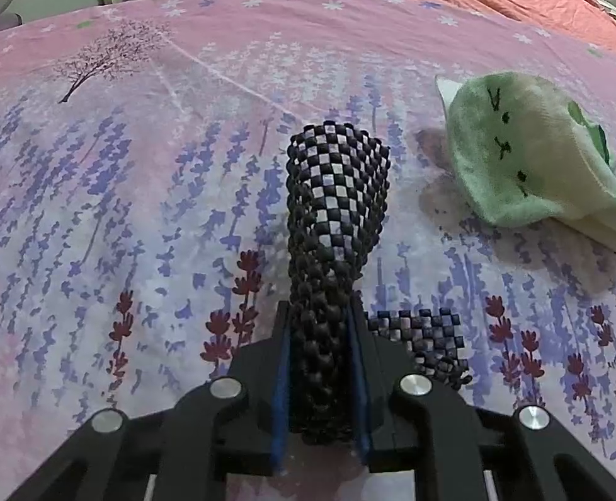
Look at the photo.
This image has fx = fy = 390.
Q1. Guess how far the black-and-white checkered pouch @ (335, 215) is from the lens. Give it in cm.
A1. 11.2

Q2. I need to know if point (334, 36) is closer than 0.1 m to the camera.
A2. no

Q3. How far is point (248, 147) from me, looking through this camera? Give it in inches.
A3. 7.2

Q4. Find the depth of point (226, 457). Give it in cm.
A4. 6.4

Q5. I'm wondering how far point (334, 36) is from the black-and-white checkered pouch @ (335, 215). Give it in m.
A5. 0.211

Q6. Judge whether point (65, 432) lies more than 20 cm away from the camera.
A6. no

